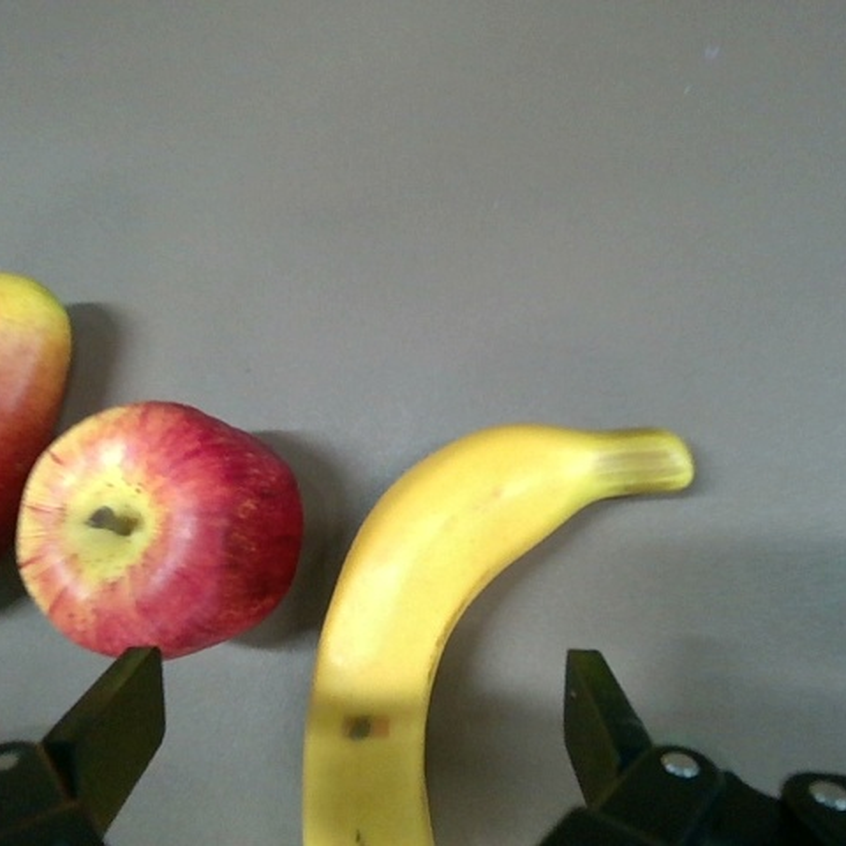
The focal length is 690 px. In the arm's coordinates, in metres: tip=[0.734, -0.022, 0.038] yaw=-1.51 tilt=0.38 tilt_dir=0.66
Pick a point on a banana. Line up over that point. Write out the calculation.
Banana: at (429, 608)
Spot straight below the gripper: (373, 684)
Error right in the picture ≈ 0.014 m
Error up in the picture ≈ 0.018 m
Picture right, in the arm's axes = (cos(yaw), sin(yaw)) = (cos(-1.51), sin(-1.51)) = (0.061, -0.998)
Picture up, in the arm's axes = (-sin(yaw), cos(yaw)) = (0.998, 0.061)
Move = error right * picture right + error up * picture up = 0.014 * (0.061, -0.998) + 0.018 * (0.998, 0.061) = (0.019, -0.013) m
Target = tip + move = (0.734, -0.022) + (0.019, -0.013) = (0.753, -0.035) m
Distance to move = sqrt(0.019^2 + (-0.013)^2) = 0.023 m
Lined up before the move (within 0.02 m)? 0.023 >= 0.02, so no
